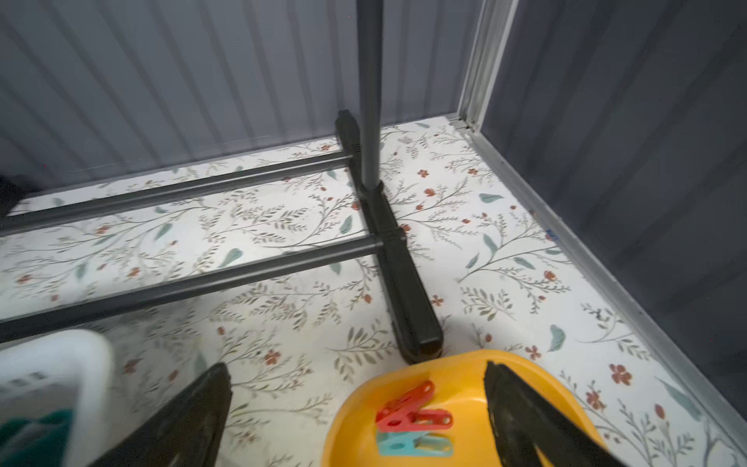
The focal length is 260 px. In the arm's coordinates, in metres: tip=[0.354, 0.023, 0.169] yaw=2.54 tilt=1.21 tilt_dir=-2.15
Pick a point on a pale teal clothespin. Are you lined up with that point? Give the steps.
Pale teal clothespin: pixel (408, 442)
Going straight down, the gripper lands at: (373, 435)
Gap right in the image ≈ 0.026 m
Gap up in the image ≈ -0.003 m
Image right, in the arm's axes = (cos(yaw), sin(yaw)) = (cos(2.54), sin(2.54)) = (-0.824, 0.566)
Image up, in the arm's axes = (-sin(yaw), cos(yaw)) = (-0.566, -0.824)
Move = gap right * image right + gap up * image up = 0.026 * (-0.824, 0.566) + (-0.003) * (-0.566, -0.824) = (-0.020, 0.017) m
New position = tip + move = (0.354, 0.023) + (-0.020, 0.017) = (0.334, 0.040) m
Distance to move = sqrt((-0.020)^2 + 0.017^2) = 0.026 m
Lined up (within 0.02 m)? 0.026 >= 0.02, so no
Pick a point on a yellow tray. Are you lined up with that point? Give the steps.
Yellow tray: pixel (456, 371)
Going straight down, the gripper lands at: (373, 435)
Gap right in the image ≈ 0.063 m
Gap up in the image ≈ 0.034 m
Image right, in the arm's axes = (cos(yaw), sin(yaw)) = (cos(2.54), sin(2.54)) = (-0.824, 0.566)
Image up, in the arm's axes = (-sin(yaw), cos(yaw)) = (-0.566, -0.824)
Move = gap right * image right + gap up * image up = 0.063 * (-0.824, 0.566) + 0.034 * (-0.566, -0.824) = (-0.071, 0.008) m
New position = tip + move = (0.354, 0.023) + (-0.071, 0.008) = (0.283, 0.031) m
Distance to move = sqrt((-0.071)^2 + 0.008^2) = 0.071 m
Lined up (within 0.02 m)? 0.071 >= 0.02, so no
